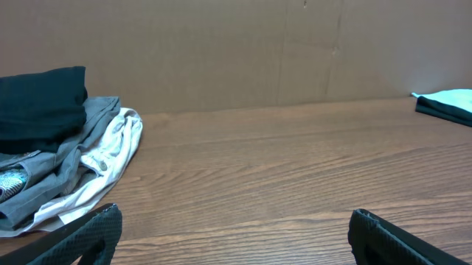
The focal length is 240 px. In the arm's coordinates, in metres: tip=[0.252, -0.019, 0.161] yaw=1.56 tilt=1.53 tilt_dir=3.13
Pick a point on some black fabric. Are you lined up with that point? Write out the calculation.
Black fabric: at (43, 96)
Spot straight below the gripper: below the picture
Error right in the picture ≈ -0.267 m
Error up in the picture ≈ 0.244 m
Picture right, in the arm's axes = (cos(yaw), sin(yaw)) = (cos(1.56), sin(1.56)) = (0.011, 1.000)
Picture up, in the arm's axes = (-sin(yaw), cos(yaw)) = (-1.000, 0.011)
Move = error right × picture right + error up × picture up = -0.267 × (0.011, 1.000) + 0.244 × (-1.000, 0.011) = (-0.247, -0.264) m
Target = tip + move = (0.252, -0.019) + (-0.247, -0.264) = (0.005, -0.283) m
Distance to move = √((-0.247)² + (-0.264)²) = 0.362 m
Lined up (within 0.02 m)? 0.362 ≥ 0.02, so no
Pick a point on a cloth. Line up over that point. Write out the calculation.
Cloth: at (105, 158)
Spot straight below the gripper: below the picture
Error right in the picture ≈ -0.205 m
Error up in the picture ≈ 0.243 m
Picture right, in the arm's axes = (cos(yaw), sin(yaw)) = (cos(1.56), sin(1.56)) = (0.011, 1.000)
Picture up, in the arm's axes = (-sin(yaw), cos(yaw)) = (-1.000, 0.011)
Move = error right × picture right + error up × picture up = -0.205 × (0.011, 1.000) + 0.243 × (-1.000, 0.011) = (-0.245, -0.202) m
Target = tip + move = (0.252, -0.019) + (-0.245, -0.202) = (0.007, -0.221) m
Distance to move = √((-0.245)² + (-0.202)²) = 0.318 m
Already lined up (within 0.02 m)? 0.318 ≥ 0.02, so no
